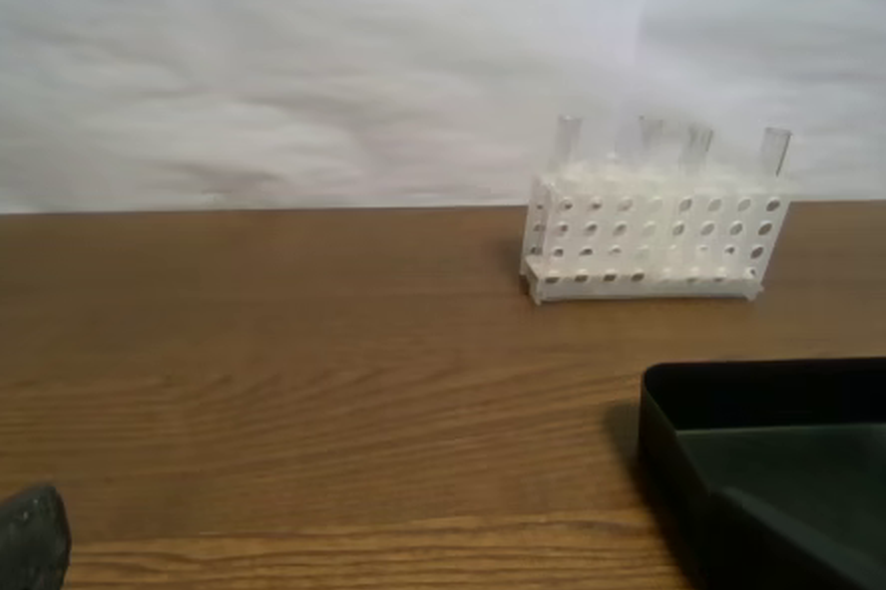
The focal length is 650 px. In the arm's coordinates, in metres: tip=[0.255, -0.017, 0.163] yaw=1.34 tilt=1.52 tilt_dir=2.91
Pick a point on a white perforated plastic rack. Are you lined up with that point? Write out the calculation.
White perforated plastic rack: at (651, 226)
Spot straight below the gripper: below the image
Error right in the image ≈ 0.189 m
Error up in the image ≈ 0.367 m
Image right, in the arm's axes = (cos(yaw), sin(yaw)) = (cos(1.34), sin(1.34)) = (0.229, 0.973)
Image up, in the arm's axes = (-sin(yaw), cos(yaw)) = (-0.973, 0.229)
Move = error right × image right + error up × image up = 0.189 × (0.229, 0.973) + 0.367 × (-0.973, 0.229) = (-0.314, 0.268) m
New position = tip + move = (0.255, -0.017) + (-0.314, 0.268) = (-0.059, 0.251) m
Length of the move = √((-0.314)² + 0.268²) = 0.413 m
Lined up (within 0.02 m)? 0.413 ≥ 0.02, so no
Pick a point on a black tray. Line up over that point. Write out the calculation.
Black tray: at (873, 445)
Spot straight below the gripper: below the image
Error right in the image ≈ 0.272 m
Error up in the image ≈ 0.209 m
Image right, in the arm's axes = (cos(yaw), sin(yaw)) = (cos(1.34), sin(1.34)) = (0.229, 0.973)
Image up, in the arm's axes = (-sin(yaw), cos(yaw)) = (-0.973, 0.229)
Move = error right × image right + error up × image up = 0.272 × (0.229, 0.973) + 0.209 × (-0.973, 0.229) = (-0.141, 0.313) m
New position = tip + move = (0.255, -0.017) + (-0.141, 0.313) = (0.114, 0.296) m
Length of the move = √((-0.141)² + 0.313²) = 0.343 m
Lined up already (within 0.02 m)? 0.343 ≥ 0.02, so no
